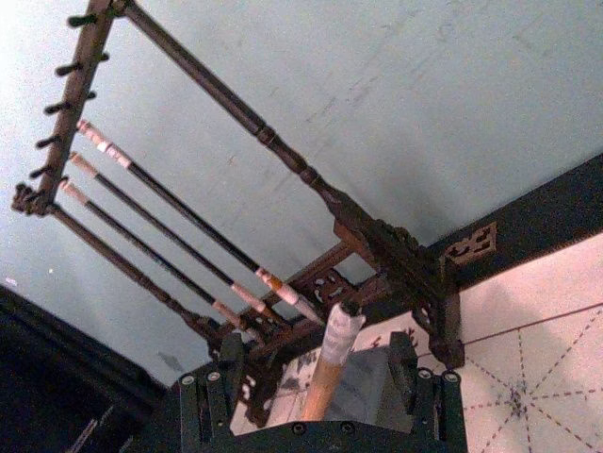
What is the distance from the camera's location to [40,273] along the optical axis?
772mm

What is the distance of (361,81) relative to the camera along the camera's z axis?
0.32 m

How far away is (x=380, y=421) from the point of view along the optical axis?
0.662ft

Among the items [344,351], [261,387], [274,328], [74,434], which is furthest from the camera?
[74,434]

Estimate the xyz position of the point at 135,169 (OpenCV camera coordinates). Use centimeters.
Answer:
(-13.0, -4.6, 29.4)

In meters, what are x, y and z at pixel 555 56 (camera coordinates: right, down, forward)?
(0.182, -0.122, 0.262)

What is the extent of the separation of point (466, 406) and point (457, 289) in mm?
99

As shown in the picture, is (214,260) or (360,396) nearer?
(360,396)

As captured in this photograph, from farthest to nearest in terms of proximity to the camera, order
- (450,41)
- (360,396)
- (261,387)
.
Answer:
1. (261,387)
2. (450,41)
3. (360,396)

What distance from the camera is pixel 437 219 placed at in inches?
14.92

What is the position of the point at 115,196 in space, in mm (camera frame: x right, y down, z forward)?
(-264, -43, 529)

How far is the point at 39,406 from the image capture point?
0.83 meters

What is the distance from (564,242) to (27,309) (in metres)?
1.06

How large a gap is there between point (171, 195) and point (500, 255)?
0.27 metres

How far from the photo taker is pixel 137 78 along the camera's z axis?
0.39m

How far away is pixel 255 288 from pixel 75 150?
1.000 feet

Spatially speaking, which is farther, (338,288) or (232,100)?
(338,288)

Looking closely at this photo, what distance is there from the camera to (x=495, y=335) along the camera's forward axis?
0.25 meters

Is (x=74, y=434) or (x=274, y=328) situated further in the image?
(x=74, y=434)

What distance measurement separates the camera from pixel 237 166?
423 millimetres

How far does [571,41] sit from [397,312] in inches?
9.91

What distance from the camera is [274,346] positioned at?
390 mm

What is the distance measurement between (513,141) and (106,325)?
2.835ft
